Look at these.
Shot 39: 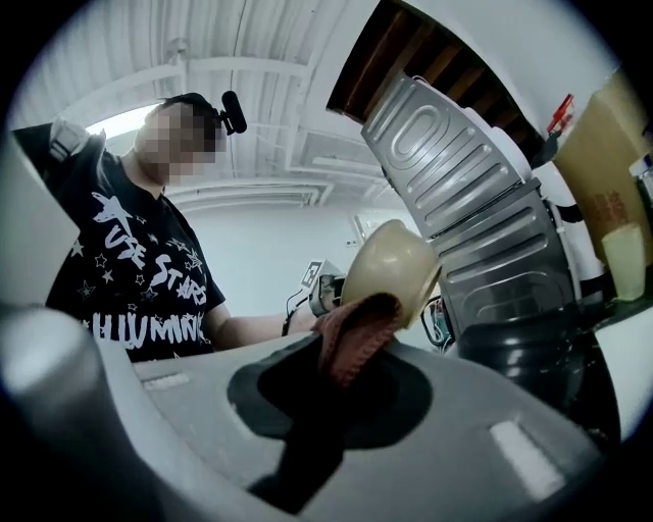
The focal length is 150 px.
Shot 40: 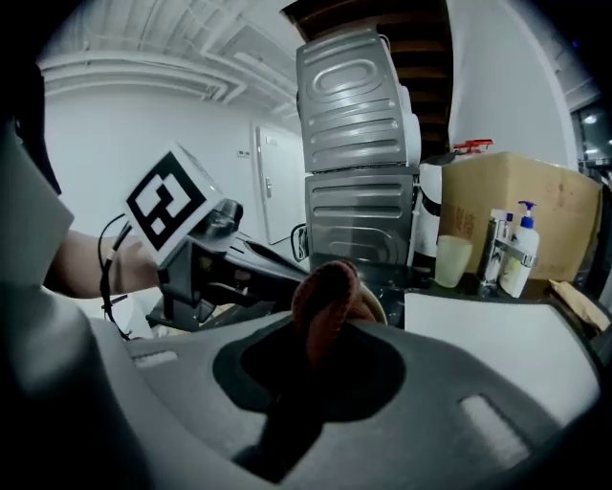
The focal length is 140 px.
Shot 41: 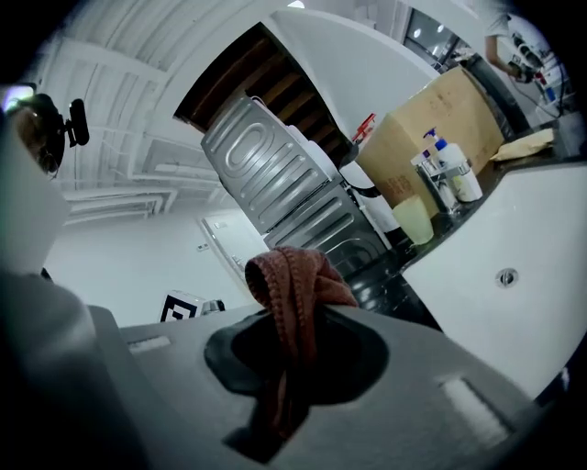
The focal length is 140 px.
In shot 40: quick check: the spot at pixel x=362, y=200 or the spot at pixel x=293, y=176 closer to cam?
The spot at pixel x=362, y=200.

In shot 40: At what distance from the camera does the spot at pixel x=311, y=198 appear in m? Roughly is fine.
Approx. 0.7 metres.

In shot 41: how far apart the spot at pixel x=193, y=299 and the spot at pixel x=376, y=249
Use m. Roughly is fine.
Approx. 0.7 metres.

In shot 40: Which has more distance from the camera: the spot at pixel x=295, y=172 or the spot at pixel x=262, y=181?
The spot at pixel x=295, y=172.

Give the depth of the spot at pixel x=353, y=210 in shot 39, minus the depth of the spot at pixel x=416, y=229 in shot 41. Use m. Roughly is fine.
2.5 metres.

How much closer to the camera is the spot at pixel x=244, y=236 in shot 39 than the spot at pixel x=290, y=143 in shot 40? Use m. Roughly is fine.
0.7 metres.

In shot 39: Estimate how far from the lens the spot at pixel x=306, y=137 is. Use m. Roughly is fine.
Approx. 1.5 metres.

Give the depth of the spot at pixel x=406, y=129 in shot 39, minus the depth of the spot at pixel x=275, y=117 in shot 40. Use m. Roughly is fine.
-1.6 metres.

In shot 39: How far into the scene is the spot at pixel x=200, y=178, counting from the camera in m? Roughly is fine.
Approx. 1.5 metres.

